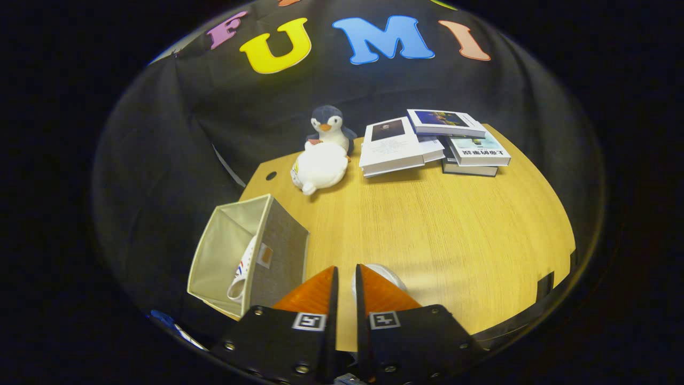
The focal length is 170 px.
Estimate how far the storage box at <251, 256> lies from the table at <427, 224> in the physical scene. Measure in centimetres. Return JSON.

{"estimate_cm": 34.8}

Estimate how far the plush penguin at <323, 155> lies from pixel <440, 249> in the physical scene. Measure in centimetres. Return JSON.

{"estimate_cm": 40.4}

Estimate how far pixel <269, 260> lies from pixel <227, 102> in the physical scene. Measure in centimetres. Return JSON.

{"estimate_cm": 89.4}

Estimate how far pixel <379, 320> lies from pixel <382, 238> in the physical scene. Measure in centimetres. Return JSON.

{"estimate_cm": 31.6}

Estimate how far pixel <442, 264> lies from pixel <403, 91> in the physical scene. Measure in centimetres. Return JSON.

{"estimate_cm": 70.2}

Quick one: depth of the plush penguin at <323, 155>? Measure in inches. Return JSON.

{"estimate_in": 18.9}

